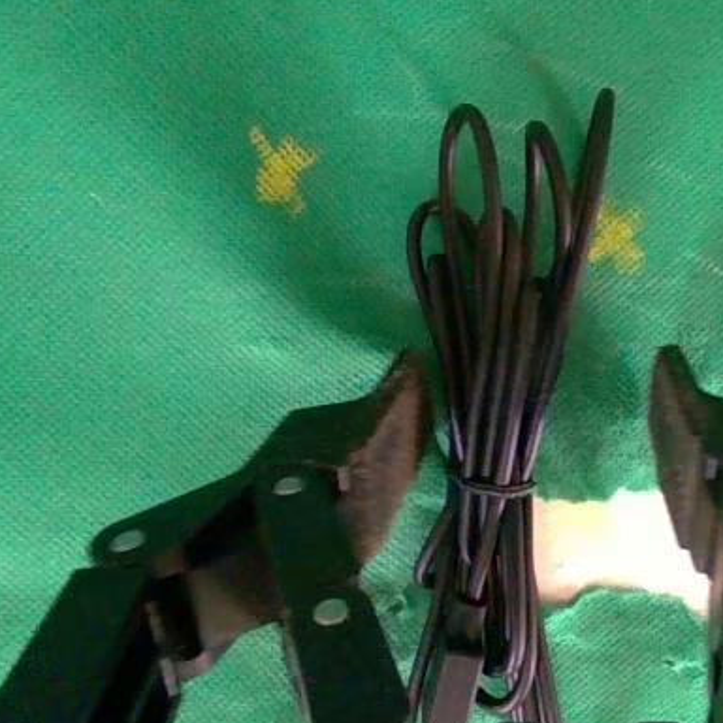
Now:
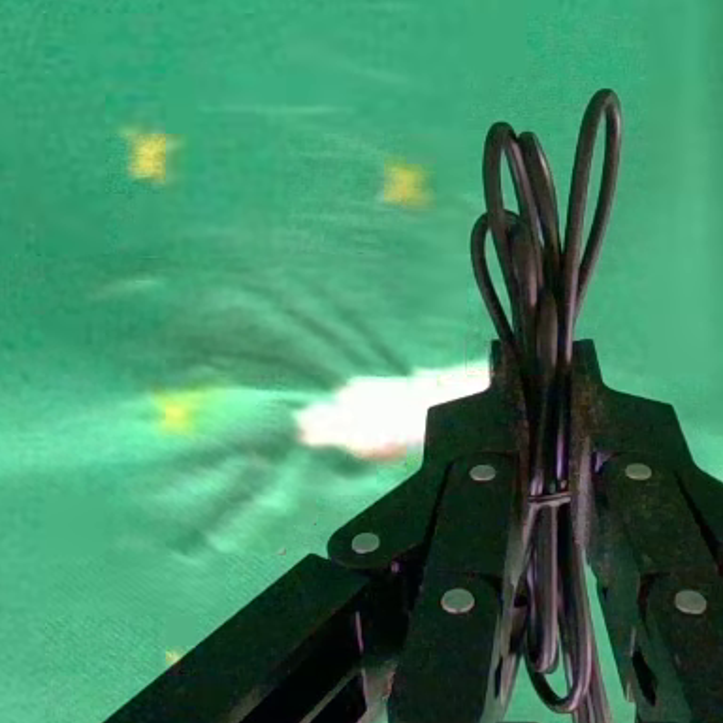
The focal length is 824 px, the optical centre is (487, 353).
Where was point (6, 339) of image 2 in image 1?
[76, 418]
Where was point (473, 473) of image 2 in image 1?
on the gripper
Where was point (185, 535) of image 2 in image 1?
hidden
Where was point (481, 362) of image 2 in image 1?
hidden
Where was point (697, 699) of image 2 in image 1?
on the gripper
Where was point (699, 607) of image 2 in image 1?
on the gripper
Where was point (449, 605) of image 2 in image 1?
on the gripper
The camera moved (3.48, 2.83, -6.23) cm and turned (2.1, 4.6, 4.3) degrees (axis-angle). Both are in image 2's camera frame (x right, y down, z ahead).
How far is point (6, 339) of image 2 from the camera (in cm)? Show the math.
Match in image 1: (76, 418)
Lens distortion: small
Corrected for the turn = (76, 418) rotated by (-2.1, -4.6, -4.3) degrees = (-5, 487)
Disparity in y = 487 - 339 = 148 px
Pixels from centre = 487 - 353 = 134 px
Depth = (focal length × move down - pixels from centre × move ahead) / disparity = (824 × 2.83 - 134 × (-6.23)) / 148 = (2331.92 - (-834.82)) / 148 = 3166.74 / 148 = 21.4 cm
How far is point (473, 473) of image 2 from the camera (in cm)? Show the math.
Match in image 1: it moves with the camera, so can't triangulate
Estimated depth ≈ 11.4 cm
